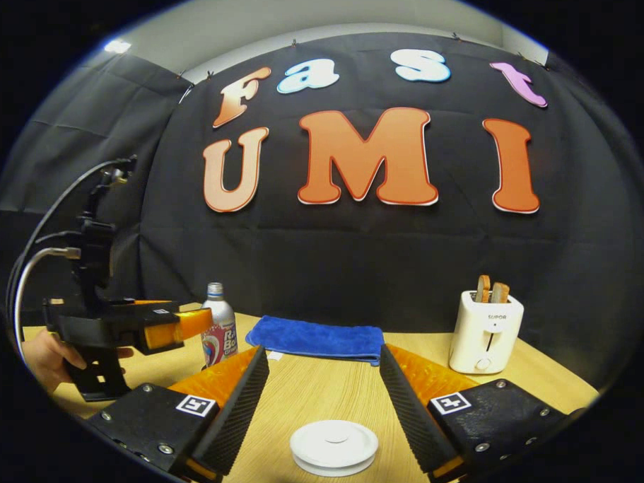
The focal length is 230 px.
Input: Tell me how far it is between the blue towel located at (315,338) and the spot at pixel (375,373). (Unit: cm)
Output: 19.0 cm
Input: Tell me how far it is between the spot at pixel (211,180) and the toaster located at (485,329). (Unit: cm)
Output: 91.6 cm
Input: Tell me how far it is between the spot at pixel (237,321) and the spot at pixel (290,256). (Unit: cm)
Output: 28.8 cm
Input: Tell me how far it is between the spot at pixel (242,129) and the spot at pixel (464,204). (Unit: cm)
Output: 77.0 cm
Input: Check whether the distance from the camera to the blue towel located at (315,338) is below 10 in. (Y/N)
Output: N
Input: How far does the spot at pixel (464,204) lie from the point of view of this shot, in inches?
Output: 18.9 in
